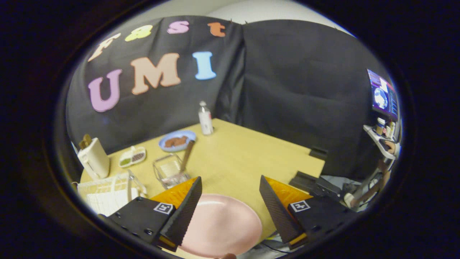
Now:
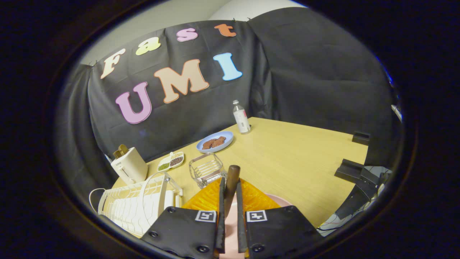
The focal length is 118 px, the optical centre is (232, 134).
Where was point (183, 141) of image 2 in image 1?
[144, 136]
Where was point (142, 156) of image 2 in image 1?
[104, 148]
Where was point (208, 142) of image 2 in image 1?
[171, 141]
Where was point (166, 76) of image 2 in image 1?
[141, 66]
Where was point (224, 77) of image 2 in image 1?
[197, 76]
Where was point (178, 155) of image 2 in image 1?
[139, 150]
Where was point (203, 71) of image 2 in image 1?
[179, 66]
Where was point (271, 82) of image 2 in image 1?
[241, 87]
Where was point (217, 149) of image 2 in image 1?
[179, 149]
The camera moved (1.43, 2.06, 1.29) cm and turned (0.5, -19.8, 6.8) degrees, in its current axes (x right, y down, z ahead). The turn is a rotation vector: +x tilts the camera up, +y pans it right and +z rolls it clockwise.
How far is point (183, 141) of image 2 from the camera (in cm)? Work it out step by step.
Same point in image 1: (144, 136)
Lens distortion: too large to triangulate
Depth ~ 87.4 cm
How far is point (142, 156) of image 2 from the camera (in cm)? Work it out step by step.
Same point in image 1: (104, 148)
Lens distortion: too large to triangulate
Depth ~ 74.0 cm
